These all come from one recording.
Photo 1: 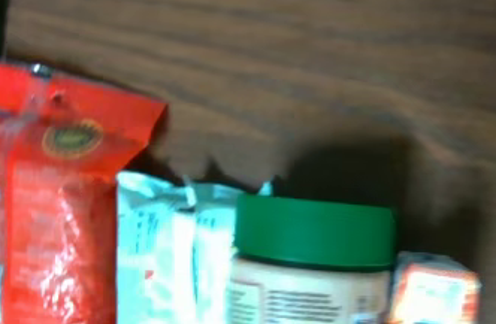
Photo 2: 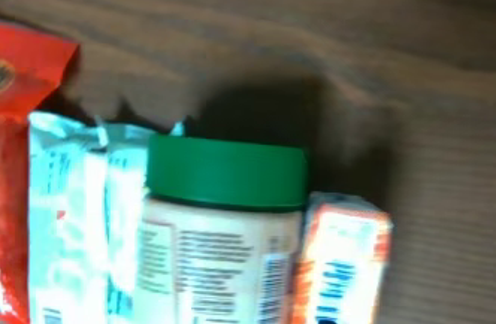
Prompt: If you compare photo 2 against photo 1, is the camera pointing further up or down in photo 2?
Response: Down

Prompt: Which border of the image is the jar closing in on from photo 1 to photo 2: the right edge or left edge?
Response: Left edge

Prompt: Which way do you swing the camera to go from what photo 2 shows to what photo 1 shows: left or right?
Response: Left

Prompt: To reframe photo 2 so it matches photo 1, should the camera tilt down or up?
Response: Up

